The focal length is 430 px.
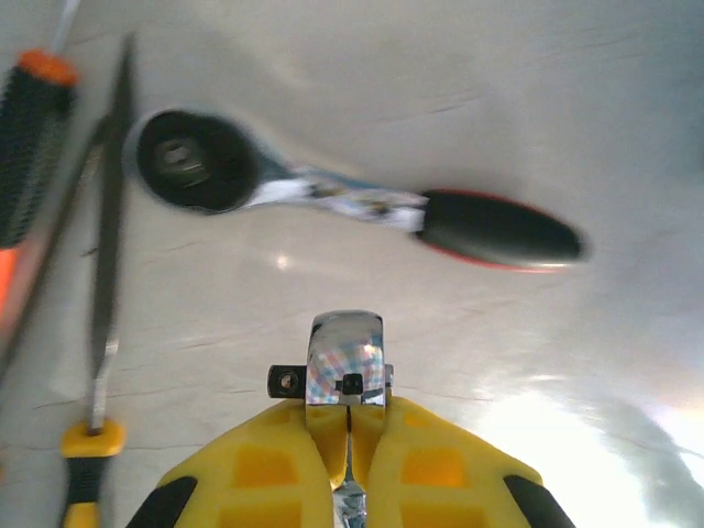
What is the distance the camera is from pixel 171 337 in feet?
0.442

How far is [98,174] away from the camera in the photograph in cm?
11.1

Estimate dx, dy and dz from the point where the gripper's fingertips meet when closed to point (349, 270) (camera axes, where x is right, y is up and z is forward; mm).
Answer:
(0, 34, 52)

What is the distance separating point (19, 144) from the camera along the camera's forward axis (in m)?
0.095

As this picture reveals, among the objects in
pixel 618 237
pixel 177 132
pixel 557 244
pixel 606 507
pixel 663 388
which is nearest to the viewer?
pixel 177 132

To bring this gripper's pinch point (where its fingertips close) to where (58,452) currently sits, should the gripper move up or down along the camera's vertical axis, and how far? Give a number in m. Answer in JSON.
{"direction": "down", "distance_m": 0.025}

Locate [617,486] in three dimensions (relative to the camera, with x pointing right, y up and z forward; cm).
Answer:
(16.3, -13.3, 25.6)

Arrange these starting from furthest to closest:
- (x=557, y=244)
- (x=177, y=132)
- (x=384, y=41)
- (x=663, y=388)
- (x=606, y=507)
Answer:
1. (x=606, y=507)
2. (x=663, y=388)
3. (x=557, y=244)
4. (x=384, y=41)
5. (x=177, y=132)

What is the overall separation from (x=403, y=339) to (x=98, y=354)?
102 mm

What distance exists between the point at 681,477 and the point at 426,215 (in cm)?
28.4

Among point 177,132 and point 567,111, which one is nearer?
point 177,132

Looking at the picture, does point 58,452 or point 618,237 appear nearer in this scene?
point 58,452

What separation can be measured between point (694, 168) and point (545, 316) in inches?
3.34

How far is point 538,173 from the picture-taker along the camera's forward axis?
0.501 ft

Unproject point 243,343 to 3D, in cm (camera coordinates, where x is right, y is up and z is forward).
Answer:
(-3.4, -2.6, 14.3)

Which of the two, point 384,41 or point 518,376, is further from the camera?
point 518,376

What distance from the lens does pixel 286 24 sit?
111 millimetres

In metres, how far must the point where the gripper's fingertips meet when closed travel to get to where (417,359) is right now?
0.081

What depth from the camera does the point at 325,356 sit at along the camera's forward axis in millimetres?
80

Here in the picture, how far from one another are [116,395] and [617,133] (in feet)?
0.641

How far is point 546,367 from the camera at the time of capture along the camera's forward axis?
194mm

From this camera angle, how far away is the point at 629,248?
0.594ft

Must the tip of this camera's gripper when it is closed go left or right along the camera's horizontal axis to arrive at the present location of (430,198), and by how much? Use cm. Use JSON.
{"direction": "right", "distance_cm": 2.5}

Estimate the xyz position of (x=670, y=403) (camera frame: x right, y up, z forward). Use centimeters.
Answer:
(18.1, -7.7, 23.8)

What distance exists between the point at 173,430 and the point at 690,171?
22.3cm

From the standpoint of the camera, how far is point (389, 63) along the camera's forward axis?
123 mm

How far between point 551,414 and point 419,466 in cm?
16.9
